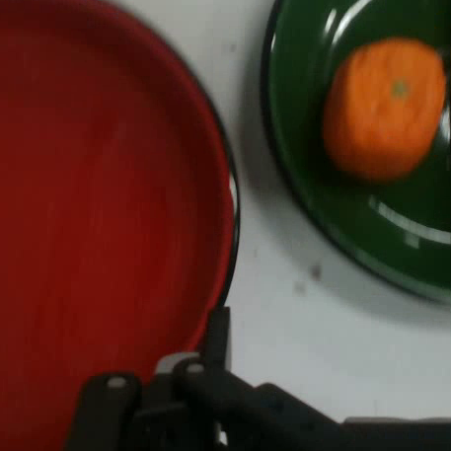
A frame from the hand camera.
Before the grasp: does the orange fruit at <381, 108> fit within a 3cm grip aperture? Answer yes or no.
No
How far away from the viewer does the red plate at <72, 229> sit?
From the lens, the red plate at <72, 229> is about 31.6cm away.
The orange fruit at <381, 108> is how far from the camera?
The camera is separated from the orange fruit at <381, 108> by 27.6cm.
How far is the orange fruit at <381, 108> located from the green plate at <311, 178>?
Measured in 3D, the distance from the orange fruit at <381, 108> to the green plate at <311, 178> is 5.2cm.
